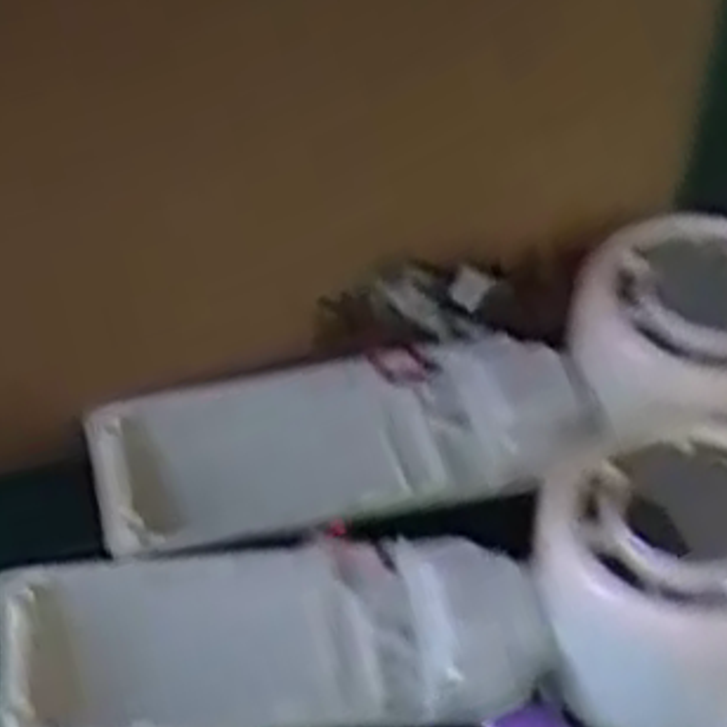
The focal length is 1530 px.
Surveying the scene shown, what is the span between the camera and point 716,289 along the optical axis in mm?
347

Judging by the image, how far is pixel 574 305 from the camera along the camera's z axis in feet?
1.17

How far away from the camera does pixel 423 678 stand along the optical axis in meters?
0.30

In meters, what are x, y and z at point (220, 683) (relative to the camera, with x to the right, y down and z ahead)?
(-0.028, 0.064, 0.301)

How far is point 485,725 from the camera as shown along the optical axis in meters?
0.30

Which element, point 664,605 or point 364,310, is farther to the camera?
point 364,310

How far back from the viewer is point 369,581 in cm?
32.2

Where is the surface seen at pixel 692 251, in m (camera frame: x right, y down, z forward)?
(0.075, -0.025, 0.351)

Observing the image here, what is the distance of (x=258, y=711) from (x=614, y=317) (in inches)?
4.76

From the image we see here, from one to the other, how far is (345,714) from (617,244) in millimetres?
126

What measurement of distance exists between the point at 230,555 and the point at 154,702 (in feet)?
0.13

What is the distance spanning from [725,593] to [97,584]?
12.8 cm

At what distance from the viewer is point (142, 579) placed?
12.57 inches

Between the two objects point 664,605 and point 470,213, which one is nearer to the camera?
point 664,605

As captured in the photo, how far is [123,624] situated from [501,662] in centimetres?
7.8

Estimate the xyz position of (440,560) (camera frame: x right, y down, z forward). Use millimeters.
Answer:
(16, 42, 326)

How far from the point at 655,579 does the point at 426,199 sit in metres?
0.11

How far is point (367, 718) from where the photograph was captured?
0.30 m

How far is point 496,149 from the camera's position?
0.34 metres

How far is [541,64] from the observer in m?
0.31
